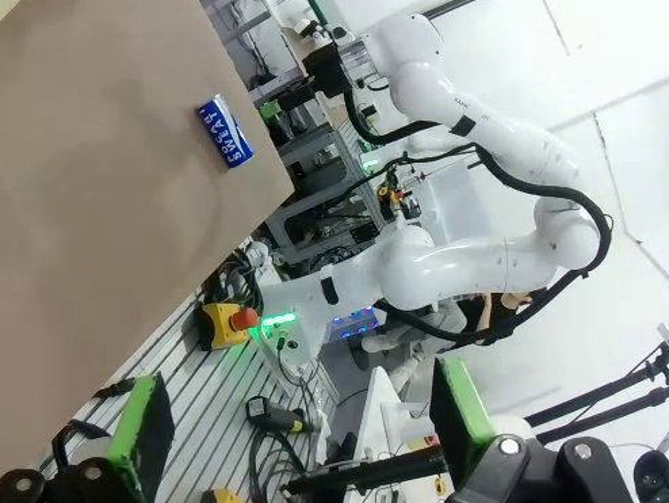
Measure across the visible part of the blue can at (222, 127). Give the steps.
Physical span ≈ 13.1 cm
Edge pixels: (207, 102), (244, 163)
Span in the image = √((244 − 207)² + (163 − 102)²) = 71 px
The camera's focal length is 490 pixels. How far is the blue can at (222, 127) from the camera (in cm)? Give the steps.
Distance = focal length × physical span / span in the image = 490 × 13.1 / 71 = 90.4 cm
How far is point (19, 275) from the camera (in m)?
0.432
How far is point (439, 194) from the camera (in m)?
2.785
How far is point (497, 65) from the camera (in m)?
3.818
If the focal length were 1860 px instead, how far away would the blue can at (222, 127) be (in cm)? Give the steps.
Distance = focal length × physical span / span in the image = 1860 × 13.1 / 71 = 343.2 cm
